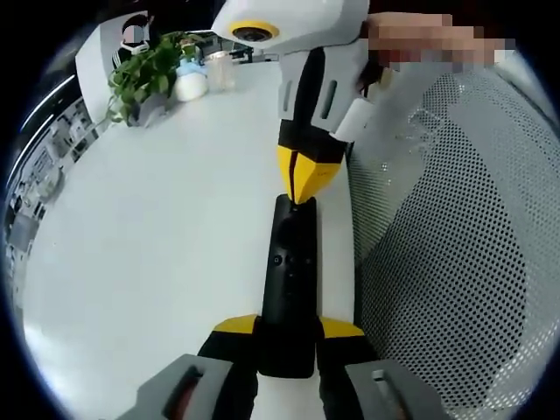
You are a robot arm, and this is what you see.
Give me the depth of the spot at pixel [402, 339]. Answer in inches. ~3.9 inches
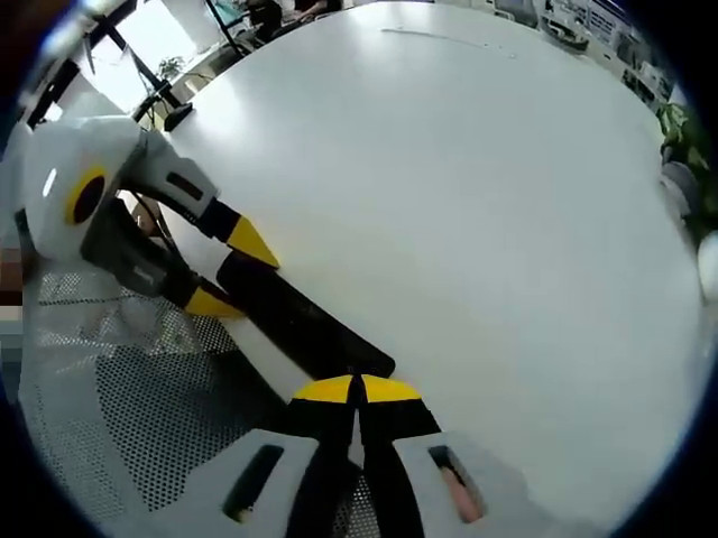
Give me the depth of the spot at pixel [477, 400]. Answer in inches. ~4.6 inches
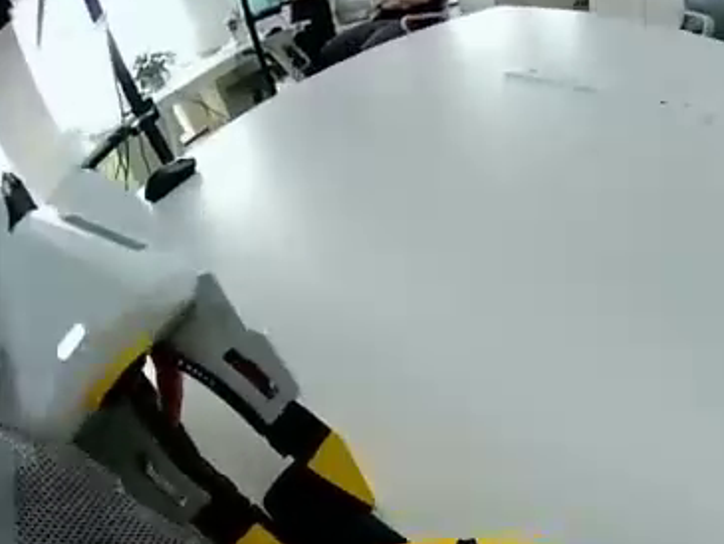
Give me the depth of the spot at pixel [252, 100]. Answer in inches. ~107.5 inches
